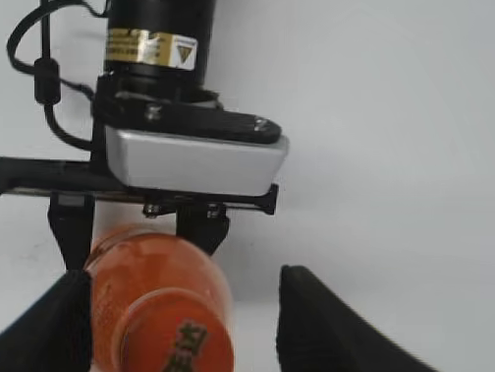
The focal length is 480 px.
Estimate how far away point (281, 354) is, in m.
0.12
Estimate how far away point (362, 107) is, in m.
0.44
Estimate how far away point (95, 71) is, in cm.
39.3
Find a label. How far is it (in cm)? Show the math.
Location: (136, 45)
Edge pixels: (107, 43), (196, 54)
Apparent size = √((196 − 107)² + (54 − 43)²) = 90 px
True size ≈ 5.6 cm
Distance from the camera = focal length × true size ÷ apparent size = 480 × 5.6 ÷ 90 = 29.9 cm
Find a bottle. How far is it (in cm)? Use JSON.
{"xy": [184, 367], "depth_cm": 15.1}
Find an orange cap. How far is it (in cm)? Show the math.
Location: (177, 347)
Edge pixels: (122, 356), (233, 356)
Apparent size = 233 − 122 = 111 px
True size ≈ 3.5 cm
Distance from the camera = focal length × true size ÷ apparent size = 480 × 3.5 ÷ 111 = 15.1 cm
